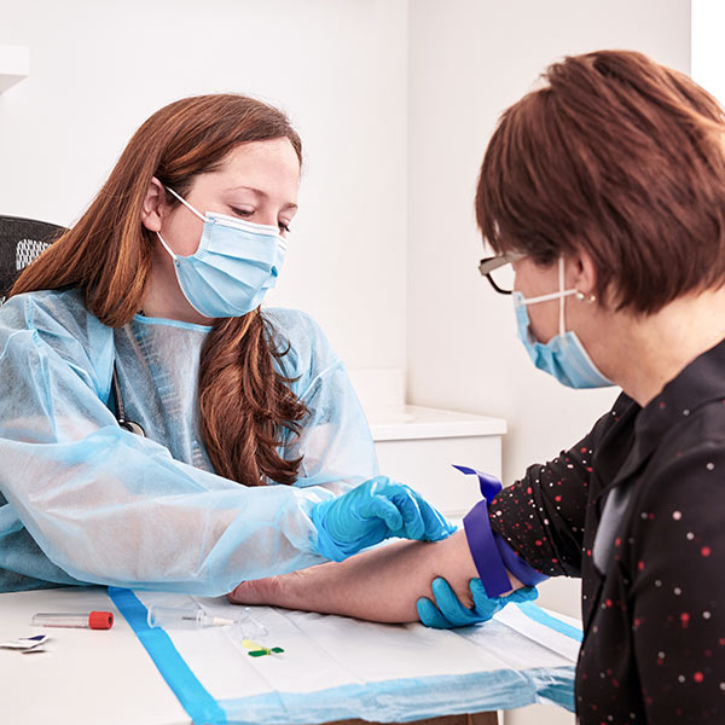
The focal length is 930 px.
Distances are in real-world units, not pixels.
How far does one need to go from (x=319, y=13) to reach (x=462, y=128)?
57 centimetres

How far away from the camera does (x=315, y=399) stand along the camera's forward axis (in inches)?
60.4

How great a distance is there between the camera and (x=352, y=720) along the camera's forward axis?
3.06ft

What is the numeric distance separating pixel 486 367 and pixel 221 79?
111cm

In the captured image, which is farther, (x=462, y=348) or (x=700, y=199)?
(x=462, y=348)

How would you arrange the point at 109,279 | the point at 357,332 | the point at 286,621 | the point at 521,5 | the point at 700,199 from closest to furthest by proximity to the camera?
the point at 700,199 → the point at 286,621 → the point at 109,279 → the point at 521,5 → the point at 357,332

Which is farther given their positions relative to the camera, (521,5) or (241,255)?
(521,5)

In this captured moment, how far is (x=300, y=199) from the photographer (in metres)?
2.78

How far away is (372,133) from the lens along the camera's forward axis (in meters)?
2.86

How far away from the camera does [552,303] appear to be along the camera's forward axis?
84 centimetres

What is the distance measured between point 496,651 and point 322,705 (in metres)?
0.24

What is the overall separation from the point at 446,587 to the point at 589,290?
440 millimetres

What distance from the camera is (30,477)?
1140 mm

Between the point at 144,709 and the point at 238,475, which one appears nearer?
the point at 144,709

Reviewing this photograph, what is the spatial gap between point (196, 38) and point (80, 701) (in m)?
2.16

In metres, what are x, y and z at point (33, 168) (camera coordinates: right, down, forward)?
(-0.87, -0.51, 2.47)

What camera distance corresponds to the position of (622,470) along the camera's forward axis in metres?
0.79

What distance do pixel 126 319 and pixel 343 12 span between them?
5.74ft

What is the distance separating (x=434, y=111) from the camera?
2766mm

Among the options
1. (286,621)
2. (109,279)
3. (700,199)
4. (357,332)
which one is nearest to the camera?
(700,199)

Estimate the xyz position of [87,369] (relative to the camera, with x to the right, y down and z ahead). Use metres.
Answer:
(-0.39, 0.01, 1.31)

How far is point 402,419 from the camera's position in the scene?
8.06 ft

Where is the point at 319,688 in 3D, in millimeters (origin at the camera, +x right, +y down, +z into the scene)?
(-41, 309, 886)
